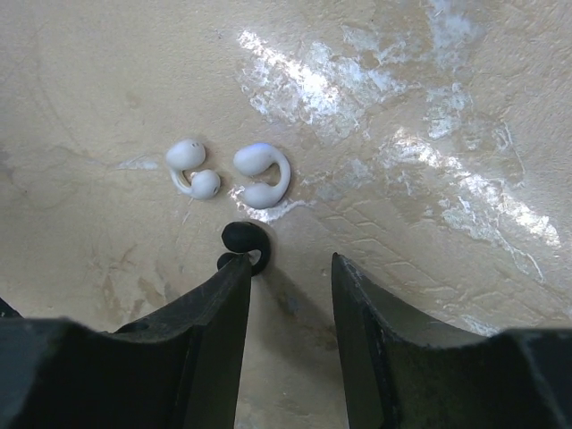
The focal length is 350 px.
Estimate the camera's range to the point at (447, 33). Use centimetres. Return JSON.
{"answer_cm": 13.4}
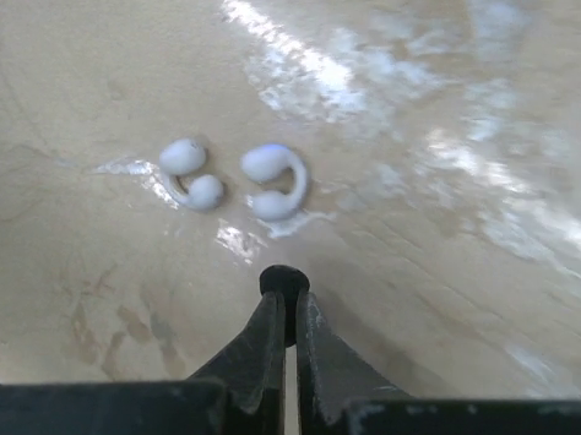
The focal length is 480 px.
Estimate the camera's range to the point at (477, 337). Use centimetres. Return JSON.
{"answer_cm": 16.6}
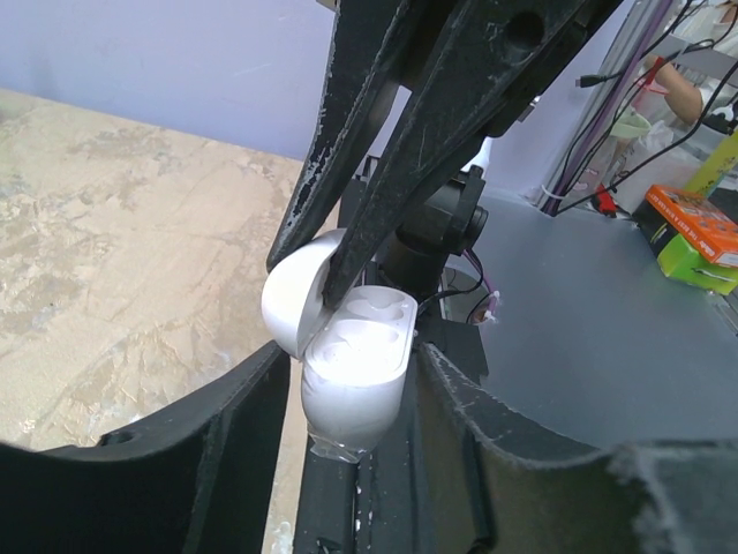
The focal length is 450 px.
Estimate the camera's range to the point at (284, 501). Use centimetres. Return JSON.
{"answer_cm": 30.4}
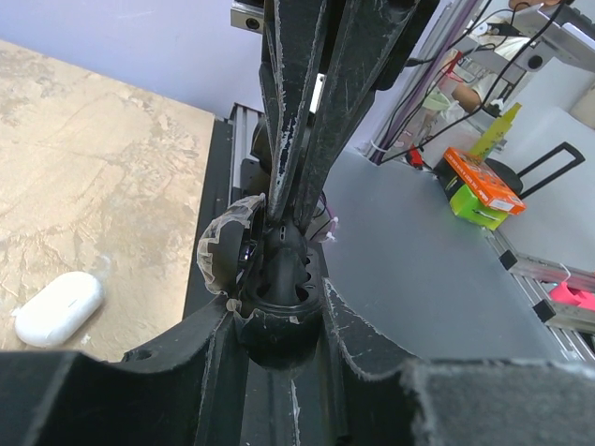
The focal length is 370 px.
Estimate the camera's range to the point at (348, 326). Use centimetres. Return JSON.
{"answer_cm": 9.3}
